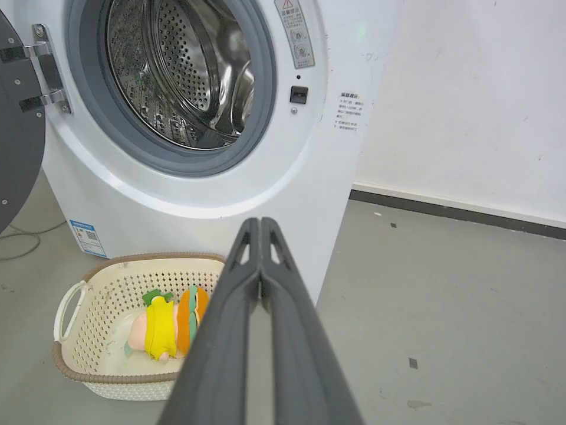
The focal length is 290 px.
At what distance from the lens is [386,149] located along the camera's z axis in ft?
3.04

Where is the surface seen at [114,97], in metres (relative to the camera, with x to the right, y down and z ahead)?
(-0.312, -0.215, 0.503)

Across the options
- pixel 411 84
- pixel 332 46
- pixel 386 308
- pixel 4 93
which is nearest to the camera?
pixel 332 46

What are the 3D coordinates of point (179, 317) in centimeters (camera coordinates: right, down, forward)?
(-19.8, 20.1, 53.8)

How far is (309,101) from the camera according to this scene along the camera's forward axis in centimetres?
39.4

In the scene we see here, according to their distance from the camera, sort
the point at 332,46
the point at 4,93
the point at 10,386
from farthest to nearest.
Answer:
1. the point at 10,386
2. the point at 4,93
3. the point at 332,46

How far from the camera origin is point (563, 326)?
28.33 inches

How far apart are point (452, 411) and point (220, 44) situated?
941 millimetres

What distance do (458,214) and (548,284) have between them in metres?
0.30

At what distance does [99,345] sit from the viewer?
523 mm

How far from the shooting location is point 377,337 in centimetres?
65.4

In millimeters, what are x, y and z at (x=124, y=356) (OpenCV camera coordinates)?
(-311, 284, 536)

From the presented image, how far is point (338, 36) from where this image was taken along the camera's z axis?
0.33 metres

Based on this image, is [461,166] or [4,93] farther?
[461,166]

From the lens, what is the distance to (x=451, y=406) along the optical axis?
55.4 centimetres

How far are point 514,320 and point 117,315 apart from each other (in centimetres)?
91.7

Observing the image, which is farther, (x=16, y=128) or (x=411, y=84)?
(x=411, y=84)

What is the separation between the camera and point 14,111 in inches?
15.40

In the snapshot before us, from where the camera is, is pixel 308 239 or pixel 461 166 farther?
pixel 461 166

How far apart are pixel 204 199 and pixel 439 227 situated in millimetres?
802

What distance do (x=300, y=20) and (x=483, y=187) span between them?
864 mm

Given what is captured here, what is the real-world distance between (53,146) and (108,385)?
44.0 centimetres

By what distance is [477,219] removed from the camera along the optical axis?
1007 millimetres
